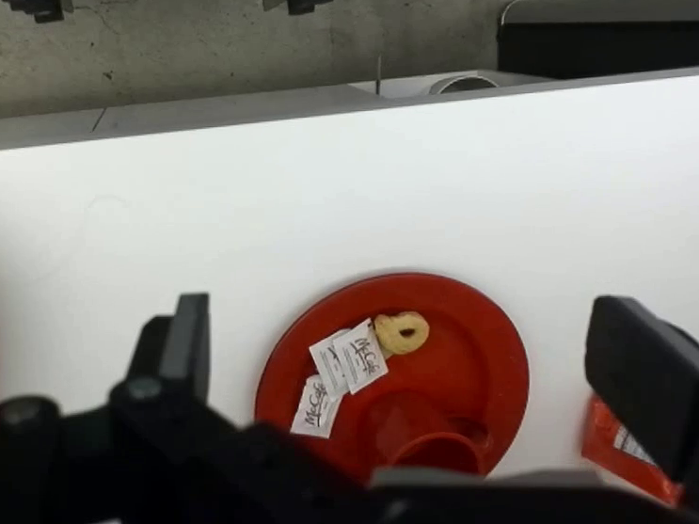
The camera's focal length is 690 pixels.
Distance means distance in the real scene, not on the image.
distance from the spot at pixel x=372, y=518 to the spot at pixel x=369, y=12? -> Roughly 150.5 centimeters.
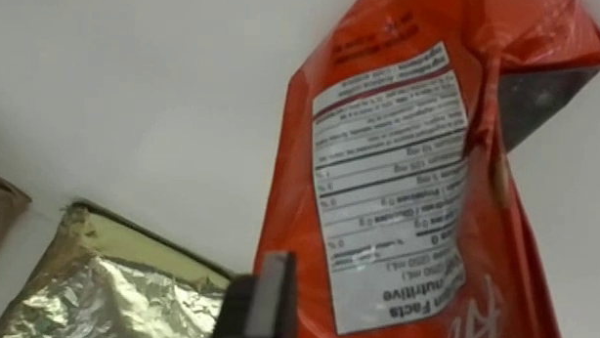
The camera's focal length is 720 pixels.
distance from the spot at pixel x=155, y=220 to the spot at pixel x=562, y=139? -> Roughly 28.2 centimeters.
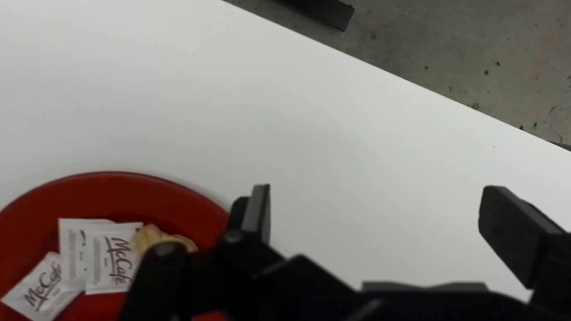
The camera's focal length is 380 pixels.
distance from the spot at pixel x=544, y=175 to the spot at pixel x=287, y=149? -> Roughly 22.5 centimeters.
